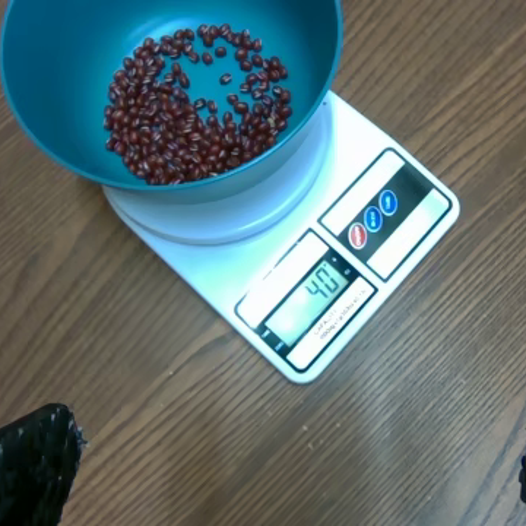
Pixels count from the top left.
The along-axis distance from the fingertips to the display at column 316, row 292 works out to 17.3 cm.
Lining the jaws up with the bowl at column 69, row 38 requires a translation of 13.6 cm left and 7.0 cm up.
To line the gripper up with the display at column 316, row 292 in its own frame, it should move 0.3 cm right and 6.6 cm down.
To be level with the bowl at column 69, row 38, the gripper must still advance 22.3 cm.
